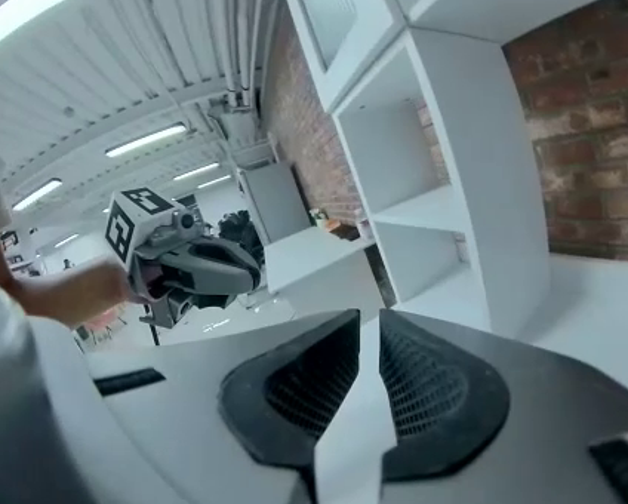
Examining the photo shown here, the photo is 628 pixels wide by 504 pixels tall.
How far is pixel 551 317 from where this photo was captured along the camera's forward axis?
27.1 centimetres

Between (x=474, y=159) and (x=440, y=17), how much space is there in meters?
0.181

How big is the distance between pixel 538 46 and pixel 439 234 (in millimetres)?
501

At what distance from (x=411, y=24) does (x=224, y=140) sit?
493.5 centimetres

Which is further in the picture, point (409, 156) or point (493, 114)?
point (409, 156)

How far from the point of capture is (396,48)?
187 mm

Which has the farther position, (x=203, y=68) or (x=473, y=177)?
(x=203, y=68)

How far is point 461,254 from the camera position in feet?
1.820

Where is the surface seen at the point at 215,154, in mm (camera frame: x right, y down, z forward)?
(-2316, -2073, 4718)

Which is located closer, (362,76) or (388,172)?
(362,76)

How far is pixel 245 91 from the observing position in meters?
2.363

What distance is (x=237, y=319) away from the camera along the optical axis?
2897 millimetres

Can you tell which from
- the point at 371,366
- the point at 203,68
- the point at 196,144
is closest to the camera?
the point at 371,366

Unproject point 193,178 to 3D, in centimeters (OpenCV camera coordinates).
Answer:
(-282.0, -153.7, 482.4)

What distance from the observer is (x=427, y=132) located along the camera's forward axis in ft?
1.572

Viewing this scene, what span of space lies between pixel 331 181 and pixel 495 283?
143.3 centimetres

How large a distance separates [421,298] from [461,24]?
56.6 cm

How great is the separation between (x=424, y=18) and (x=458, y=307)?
0.531 meters

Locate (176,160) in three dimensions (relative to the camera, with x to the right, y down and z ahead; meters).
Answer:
(-3.124, -1.835, 4.502)

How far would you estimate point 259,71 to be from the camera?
231.0 cm

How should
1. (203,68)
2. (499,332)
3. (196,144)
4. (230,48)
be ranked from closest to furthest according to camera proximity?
(499,332) < (230,48) < (203,68) < (196,144)

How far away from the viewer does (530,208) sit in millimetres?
255

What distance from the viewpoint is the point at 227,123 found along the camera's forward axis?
11.725 feet
